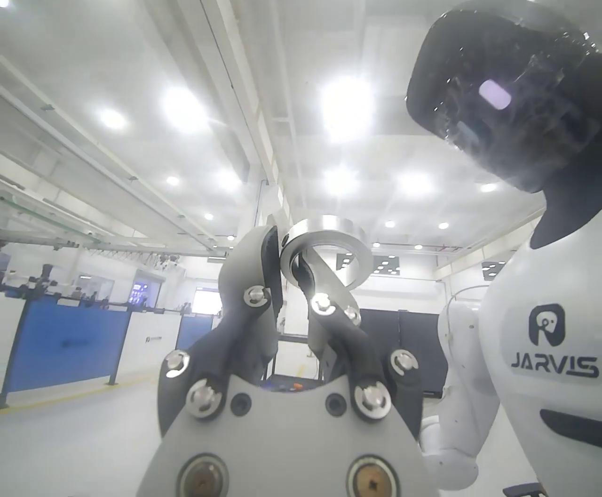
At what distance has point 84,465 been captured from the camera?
1470 mm

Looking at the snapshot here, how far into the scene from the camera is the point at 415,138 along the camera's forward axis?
4258 mm

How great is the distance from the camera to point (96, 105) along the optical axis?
11.595 feet

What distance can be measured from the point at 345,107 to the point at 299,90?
2.768 feet

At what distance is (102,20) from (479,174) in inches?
278.29

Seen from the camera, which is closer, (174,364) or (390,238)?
(174,364)

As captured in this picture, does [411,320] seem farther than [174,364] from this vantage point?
Yes

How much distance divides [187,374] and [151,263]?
7.790 metres

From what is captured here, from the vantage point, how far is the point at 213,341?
77mm

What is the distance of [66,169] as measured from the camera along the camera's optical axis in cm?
458.6

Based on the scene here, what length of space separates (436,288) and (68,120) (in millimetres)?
9598

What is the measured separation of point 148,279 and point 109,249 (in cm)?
132.8

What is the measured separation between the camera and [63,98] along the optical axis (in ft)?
11.035

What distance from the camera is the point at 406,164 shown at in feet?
15.752

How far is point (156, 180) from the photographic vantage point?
507.5 cm

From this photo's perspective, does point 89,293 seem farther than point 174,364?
Yes

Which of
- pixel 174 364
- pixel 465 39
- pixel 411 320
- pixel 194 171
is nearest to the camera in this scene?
pixel 174 364

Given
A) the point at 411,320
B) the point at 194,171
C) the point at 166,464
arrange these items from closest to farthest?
the point at 166,464 → the point at 411,320 → the point at 194,171

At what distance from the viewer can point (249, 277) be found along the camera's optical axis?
10.9 centimetres

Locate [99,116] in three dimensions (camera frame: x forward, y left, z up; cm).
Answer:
(370.1, 336.7, 230.8)

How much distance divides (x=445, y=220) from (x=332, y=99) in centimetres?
465.9

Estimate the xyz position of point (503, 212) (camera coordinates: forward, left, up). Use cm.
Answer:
(558.2, -554.9, 94.4)

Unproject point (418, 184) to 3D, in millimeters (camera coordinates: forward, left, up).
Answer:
(5219, -2987, 1505)
